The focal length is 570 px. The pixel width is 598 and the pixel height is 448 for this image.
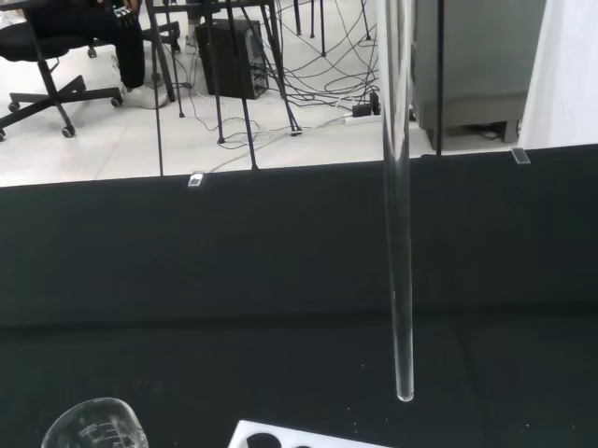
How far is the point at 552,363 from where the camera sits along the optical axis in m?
0.545

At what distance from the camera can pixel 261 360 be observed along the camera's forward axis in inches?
22.86

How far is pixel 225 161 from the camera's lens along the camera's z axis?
99.64 inches

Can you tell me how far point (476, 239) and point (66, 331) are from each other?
49.4 cm

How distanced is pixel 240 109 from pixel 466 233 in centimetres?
238.8

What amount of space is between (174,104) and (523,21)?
5.980ft

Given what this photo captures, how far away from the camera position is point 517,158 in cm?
85.9

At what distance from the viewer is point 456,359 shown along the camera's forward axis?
55.8 centimetres

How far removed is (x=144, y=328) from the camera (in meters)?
0.635

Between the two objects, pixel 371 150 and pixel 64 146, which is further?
pixel 64 146

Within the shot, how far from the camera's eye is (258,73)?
120.43 inches

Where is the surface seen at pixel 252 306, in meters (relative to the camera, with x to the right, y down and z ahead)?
(-0.056, 0.093, 0.646)

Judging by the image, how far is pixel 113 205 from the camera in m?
0.853

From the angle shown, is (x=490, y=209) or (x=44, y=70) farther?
(x=44, y=70)

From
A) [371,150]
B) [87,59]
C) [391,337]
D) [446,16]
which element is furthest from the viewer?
[87,59]

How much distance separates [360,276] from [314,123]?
2.157 metres

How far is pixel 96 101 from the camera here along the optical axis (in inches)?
128.57

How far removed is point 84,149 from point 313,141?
1.112 metres

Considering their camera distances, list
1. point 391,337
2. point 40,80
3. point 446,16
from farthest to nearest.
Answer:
point 40,80, point 446,16, point 391,337

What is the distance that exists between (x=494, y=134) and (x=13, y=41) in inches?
85.73

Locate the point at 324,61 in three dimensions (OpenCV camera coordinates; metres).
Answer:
(0.135, -0.971, 3.383)

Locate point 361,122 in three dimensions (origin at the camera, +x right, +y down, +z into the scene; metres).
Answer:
(0.283, -0.489, 2.720)

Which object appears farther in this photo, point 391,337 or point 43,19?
point 43,19
